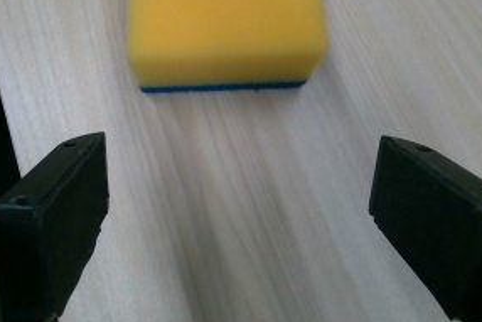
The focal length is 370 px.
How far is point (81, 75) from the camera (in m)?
0.157
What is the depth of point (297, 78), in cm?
14.4
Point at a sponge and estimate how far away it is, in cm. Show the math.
Position in the image: (223, 2)
Edges: (127, 8), (322, 8)
Apparent span = 322 - 127 = 195 px
Real span ~ 6.8 cm
Depth = focal length * real span / apparent span = 370 * 6.8 / 195 = 12.9 cm
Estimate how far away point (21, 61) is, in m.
0.159
